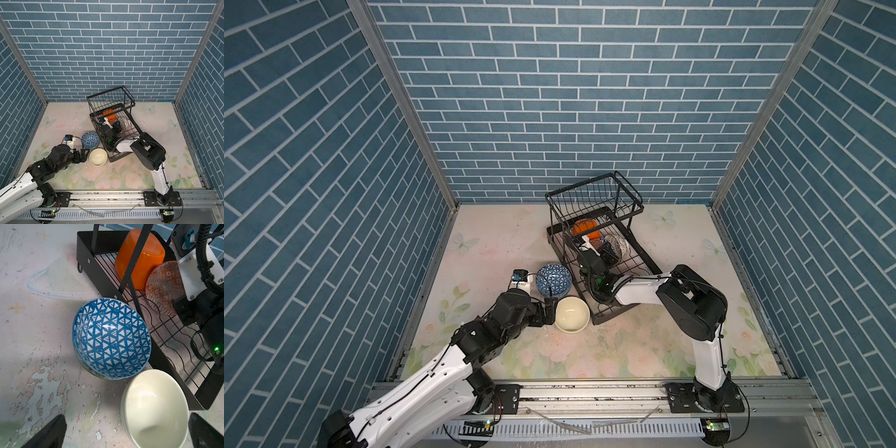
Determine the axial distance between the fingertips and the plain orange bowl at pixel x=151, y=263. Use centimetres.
25.5 centimetres.

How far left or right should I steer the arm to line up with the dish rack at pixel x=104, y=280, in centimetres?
3.9 centimetres left.

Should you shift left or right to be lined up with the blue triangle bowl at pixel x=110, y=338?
Left.

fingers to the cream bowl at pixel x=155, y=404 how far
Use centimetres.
16.1 centimetres.

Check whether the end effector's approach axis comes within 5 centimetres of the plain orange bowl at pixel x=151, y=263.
Nope.

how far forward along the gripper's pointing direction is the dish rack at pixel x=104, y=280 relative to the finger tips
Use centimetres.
22.1 centimetres.

